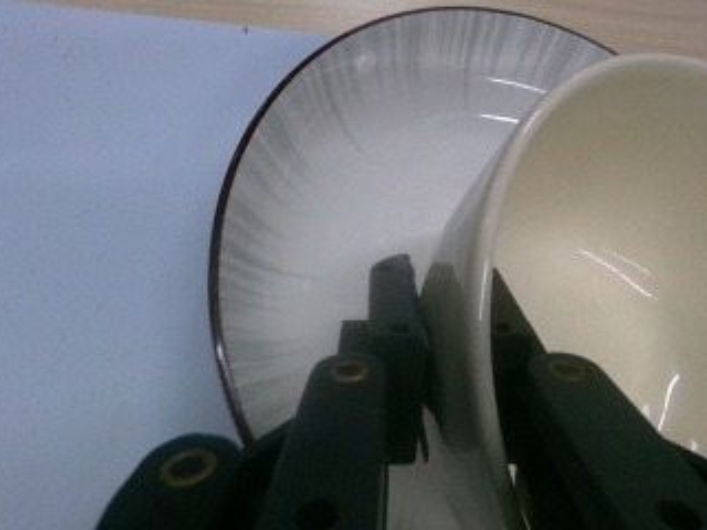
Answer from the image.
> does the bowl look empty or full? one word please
empty
> Give me the range from the camera to the spot at (71, 73). Answer in a sentence.
The camera sees the spot at (71, 73) at a depth of 14.9cm.
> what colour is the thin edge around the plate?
the edge of the plate is dark brown.
> what depth is the plate at (359, 199) at
Answer in a sentence.
The camera depth at the plate at (359, 199) is 14.7cm.
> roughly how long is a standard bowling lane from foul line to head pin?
it's about 18 metres, or 60 feet, long.
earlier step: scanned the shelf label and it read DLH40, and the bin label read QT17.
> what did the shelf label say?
it said DLH40
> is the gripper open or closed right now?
the gripper is closed on the rim of the bowl.
> hey which is further back, the spot at (445, 215) or the bowl at (666, 274)
Answer in a sentence.
Between the spot at (445, 215) and the bowl at (666, 274), the greater distance from the camera belongs to the spot at (445, 215).
